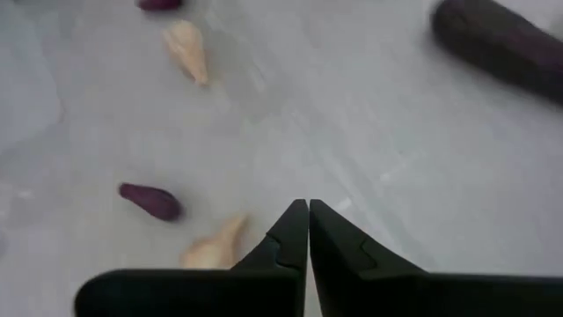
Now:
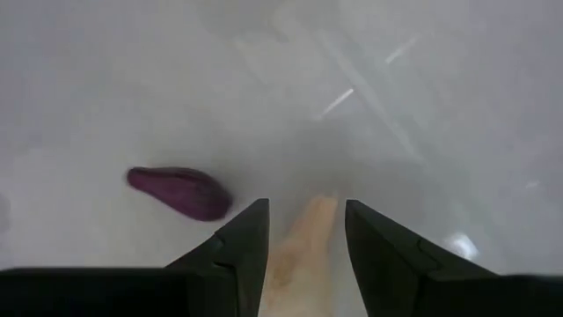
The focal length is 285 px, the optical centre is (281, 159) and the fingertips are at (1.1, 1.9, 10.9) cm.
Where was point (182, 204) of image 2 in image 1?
[150, 206]
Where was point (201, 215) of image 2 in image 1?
[162, 216]
